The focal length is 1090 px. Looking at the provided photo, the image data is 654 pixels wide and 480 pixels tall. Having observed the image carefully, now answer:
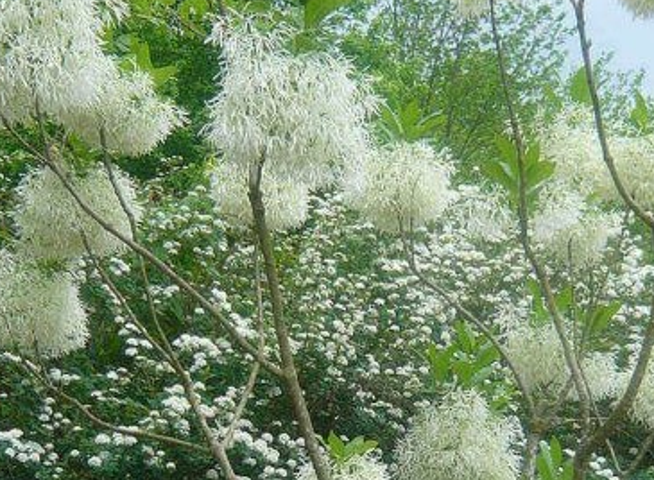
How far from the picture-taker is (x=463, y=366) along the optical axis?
2543mm

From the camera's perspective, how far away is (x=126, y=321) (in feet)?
14.8

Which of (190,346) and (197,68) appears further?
(197,68)

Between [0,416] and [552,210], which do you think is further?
[0,416]

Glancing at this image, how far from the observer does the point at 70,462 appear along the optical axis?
13.9ft

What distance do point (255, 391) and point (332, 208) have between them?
1.72 metres

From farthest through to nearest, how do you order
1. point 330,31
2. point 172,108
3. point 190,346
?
point 190,346 → point 172,108 → point 330,31

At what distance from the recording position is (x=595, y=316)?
2423 millimetres

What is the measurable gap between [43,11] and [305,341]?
2717 mm

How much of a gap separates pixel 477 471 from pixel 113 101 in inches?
47.4

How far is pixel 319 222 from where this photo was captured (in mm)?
5784

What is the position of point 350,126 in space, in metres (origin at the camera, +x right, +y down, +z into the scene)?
(0.04, -0.19, 1.89)

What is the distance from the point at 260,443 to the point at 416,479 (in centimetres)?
121

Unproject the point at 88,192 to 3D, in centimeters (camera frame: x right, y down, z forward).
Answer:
(-54, -11, 259)

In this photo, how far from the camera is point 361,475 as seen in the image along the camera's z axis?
262cm

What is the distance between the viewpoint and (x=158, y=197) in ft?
22.9

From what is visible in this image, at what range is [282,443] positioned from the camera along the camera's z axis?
405 cm

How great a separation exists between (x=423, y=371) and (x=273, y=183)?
214cm

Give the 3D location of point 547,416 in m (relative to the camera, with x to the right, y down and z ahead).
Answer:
(0.52, 0.42, 2.53)

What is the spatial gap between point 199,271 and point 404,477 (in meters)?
2.75

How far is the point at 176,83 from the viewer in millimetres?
11118

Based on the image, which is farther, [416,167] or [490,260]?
[490,260]

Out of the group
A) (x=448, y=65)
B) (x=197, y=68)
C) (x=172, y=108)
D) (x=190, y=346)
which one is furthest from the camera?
(x=448, y=65)
